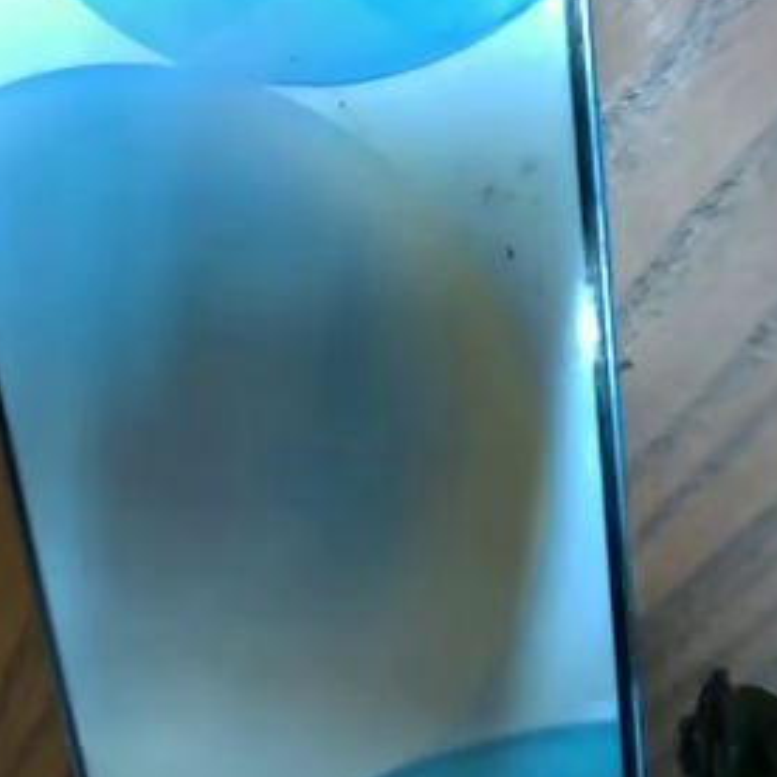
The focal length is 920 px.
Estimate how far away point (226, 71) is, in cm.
10.0
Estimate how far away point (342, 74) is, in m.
0.098
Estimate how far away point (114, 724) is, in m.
0.126
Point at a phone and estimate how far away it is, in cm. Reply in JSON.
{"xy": [257, 83], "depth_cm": 10.0}
